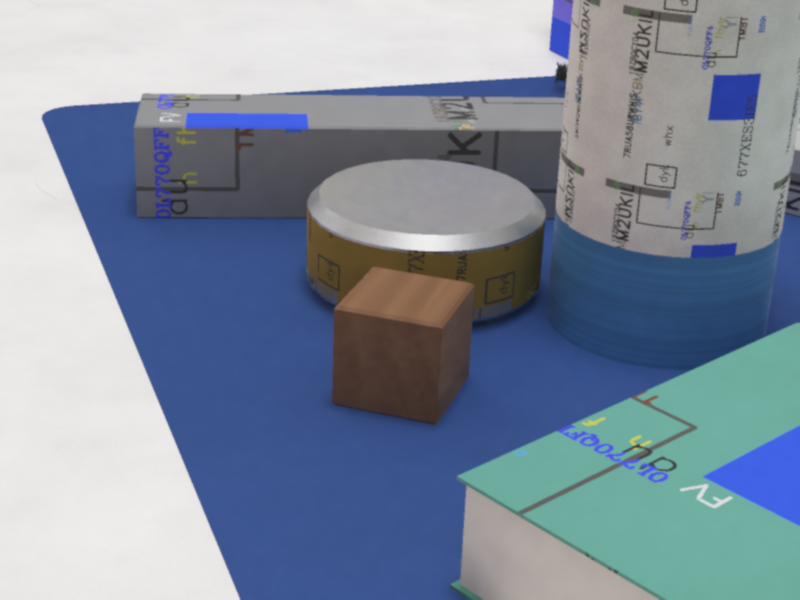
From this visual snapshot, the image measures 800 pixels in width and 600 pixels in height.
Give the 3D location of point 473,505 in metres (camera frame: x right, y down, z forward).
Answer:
(0.018, 0.050, 0.361)

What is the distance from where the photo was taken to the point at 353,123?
1.932 feet

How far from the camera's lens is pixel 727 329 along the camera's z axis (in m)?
0.487

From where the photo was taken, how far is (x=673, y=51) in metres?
0.446

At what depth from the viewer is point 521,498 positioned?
1.152 feet

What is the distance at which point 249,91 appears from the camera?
0.760 m

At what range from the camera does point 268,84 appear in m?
0.773

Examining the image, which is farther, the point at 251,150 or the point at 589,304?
the point at 251,150

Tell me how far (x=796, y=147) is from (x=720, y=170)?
0.167 metres

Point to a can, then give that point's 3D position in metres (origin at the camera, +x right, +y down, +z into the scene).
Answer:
[428, 231], at (0.010, -0.023, 0.497)

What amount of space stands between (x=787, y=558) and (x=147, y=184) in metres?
0.332

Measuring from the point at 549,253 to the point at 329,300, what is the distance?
103 millimetres

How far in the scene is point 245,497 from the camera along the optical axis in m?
0.407

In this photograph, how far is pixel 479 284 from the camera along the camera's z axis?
502 mm

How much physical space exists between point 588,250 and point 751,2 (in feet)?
0.313

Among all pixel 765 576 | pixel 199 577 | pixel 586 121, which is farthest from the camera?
pixel 586 121

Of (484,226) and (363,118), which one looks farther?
(363,118)

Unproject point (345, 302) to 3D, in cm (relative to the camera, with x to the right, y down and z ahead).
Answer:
(-1.6, 0.1, 44.5)
